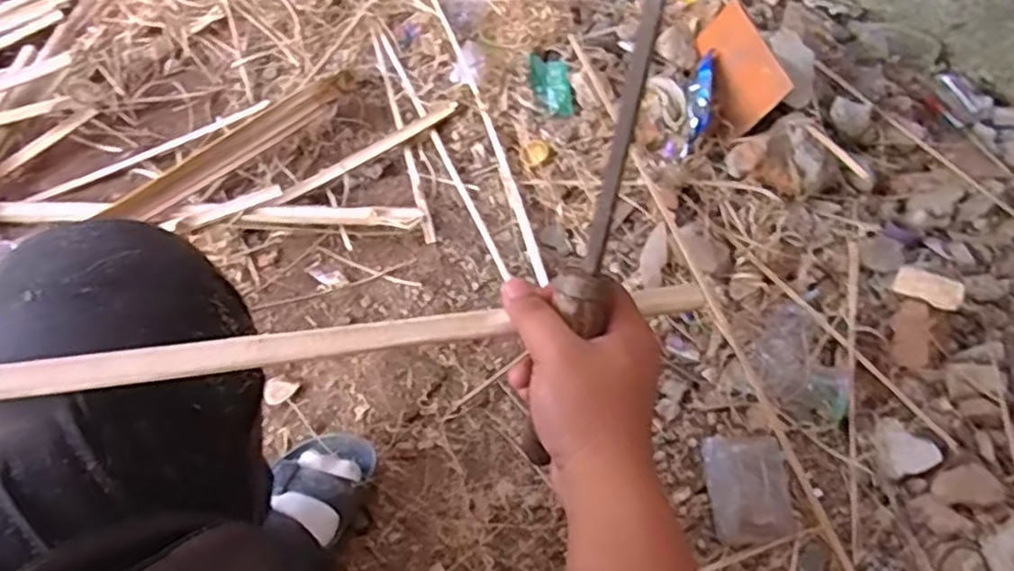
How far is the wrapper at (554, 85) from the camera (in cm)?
106.3
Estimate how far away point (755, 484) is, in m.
0.78
